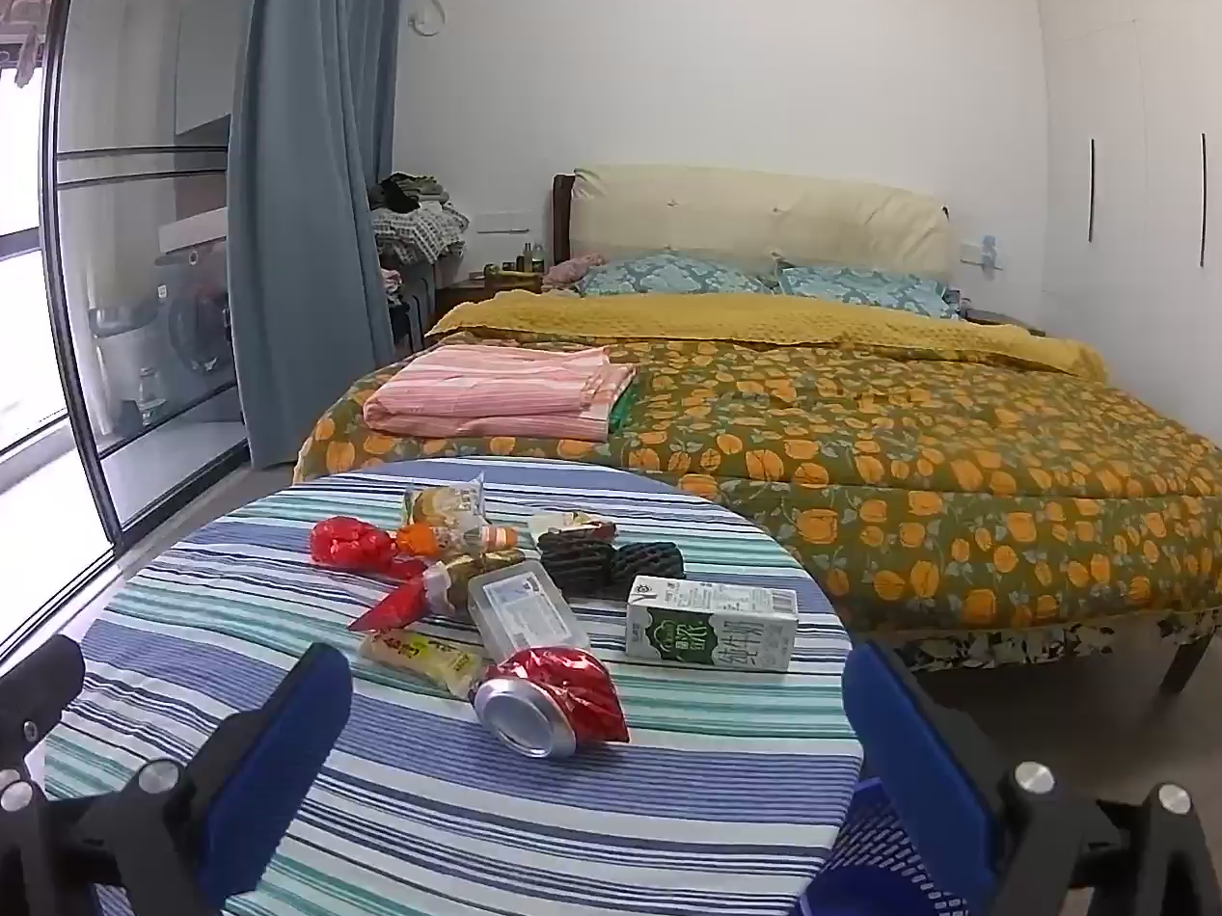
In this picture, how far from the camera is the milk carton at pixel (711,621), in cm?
roughly 39.4 cm
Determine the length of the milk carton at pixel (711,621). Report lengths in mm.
roughly 120 mm
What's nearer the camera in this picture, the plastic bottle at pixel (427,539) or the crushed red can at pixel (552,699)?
the crushed red can
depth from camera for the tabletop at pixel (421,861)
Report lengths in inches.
roughly 10.2 in
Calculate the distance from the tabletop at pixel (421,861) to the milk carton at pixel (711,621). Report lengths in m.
roughly 0.242 m
